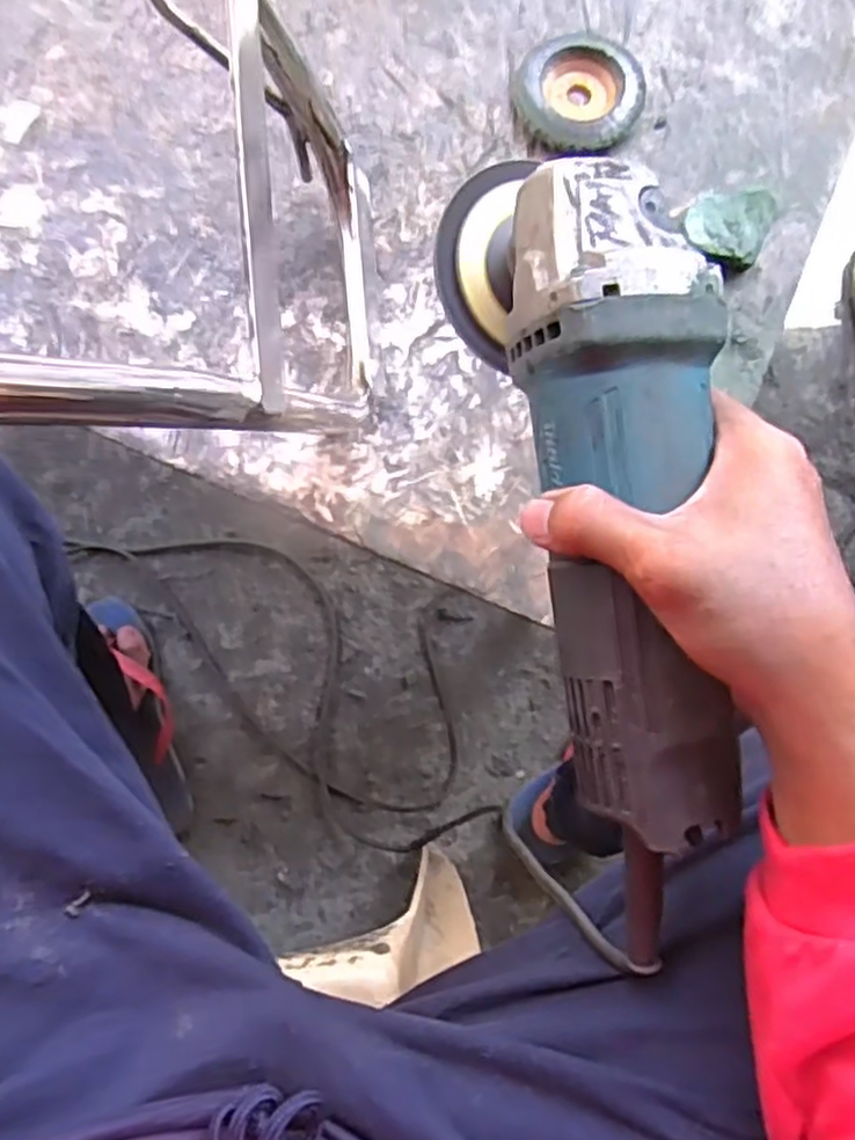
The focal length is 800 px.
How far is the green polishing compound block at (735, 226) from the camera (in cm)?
50.0
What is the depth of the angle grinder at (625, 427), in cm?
28.9
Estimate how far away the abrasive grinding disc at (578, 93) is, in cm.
52.2
